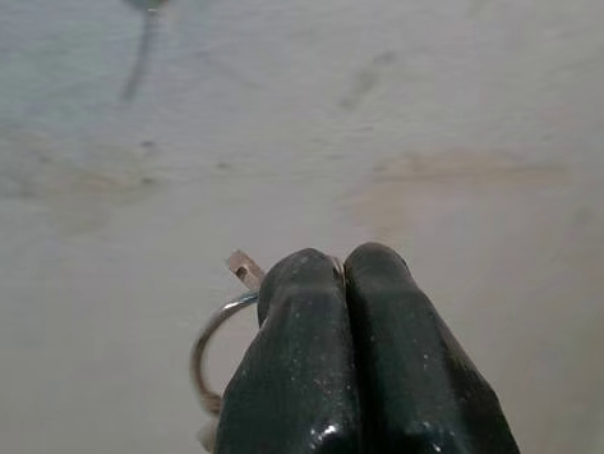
Find the depth of the surface at x=294, y=366.
A: 61 mm
B: 37 mm
C: 101 mm
D: 167 mm
A

Tell me the distance from the viewpoint to the surface at x=418, y=214.
A: 386 mm
B: 275 mm
A

Please determine how far apart the surface at x=294, y=366 and the surface at x=418, y=214 are.
A: 573 mm
B: 337 mm
B

